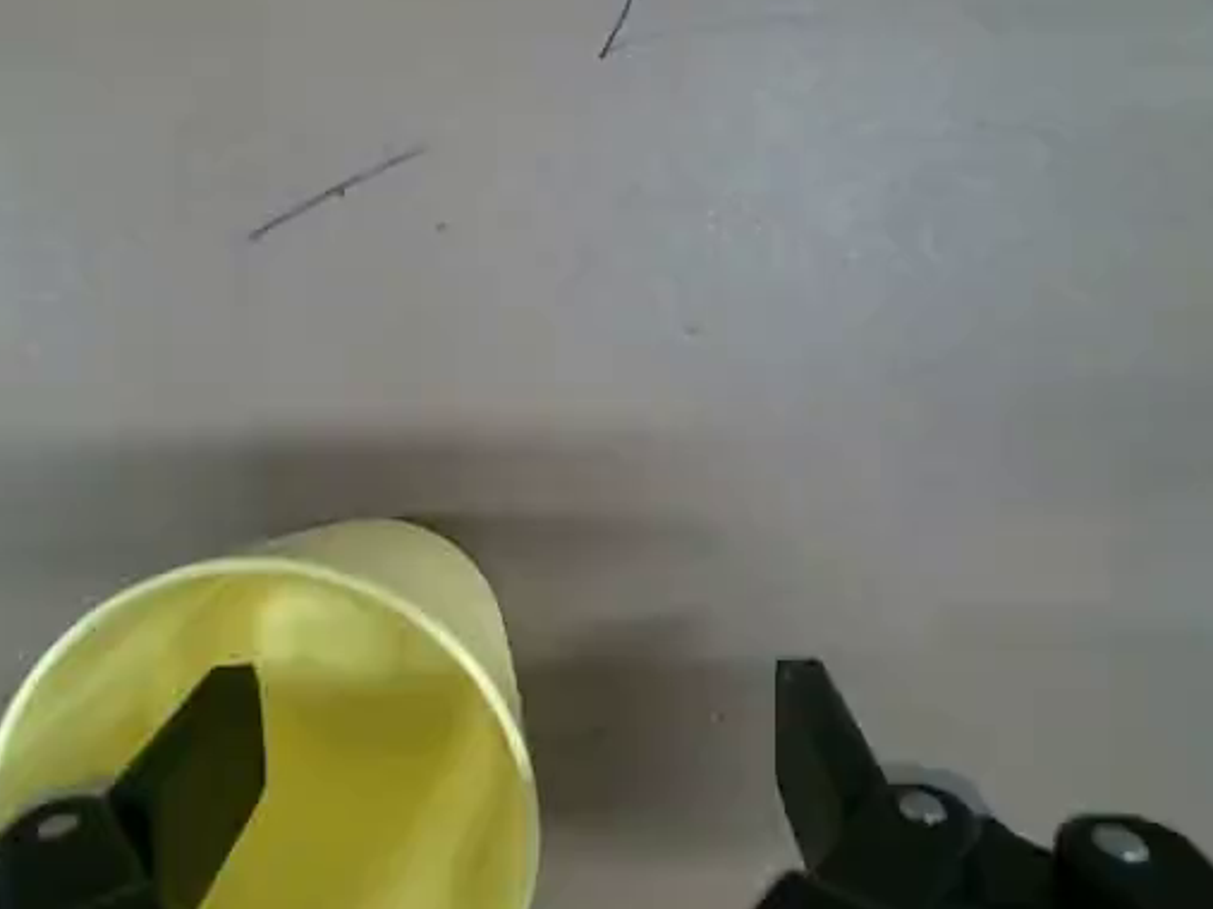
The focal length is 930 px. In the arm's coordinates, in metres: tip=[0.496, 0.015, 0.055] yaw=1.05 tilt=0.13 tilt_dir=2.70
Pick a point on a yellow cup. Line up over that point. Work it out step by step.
Yellow cup: pixel (395, 812)
Going straight down, the gripper lands at: (526, 673)
Gap right in the picture ≈ -0.027 m
Gap up in the picture ≈ -0.034 m
Picture right, in the arm's axes = (cos(yaw), sin(yaw)) = (cos(1.05), sin(1.05)) = (0.498, 0.867)
Picture up, in the arm's axes = (-sin(yaw), cos(yaw)) = (-0.867, 0.498)
Move = gap right × picture right + gap up × picture up = -0.027 × (0.498, 0.867) + (-0.034) × (-0.867, 0.498) = (0.016, -0.040) m
Goal = tip + move = (0.496, 0.015) + (0.016, -0.040) = (0.512, -0.025) m
Length of the move = √(0.016² + (-0.040)²) = 0.043 m
Lined up to begin with (within 0.02 m)? 0.043 ≥ 0.02, so no
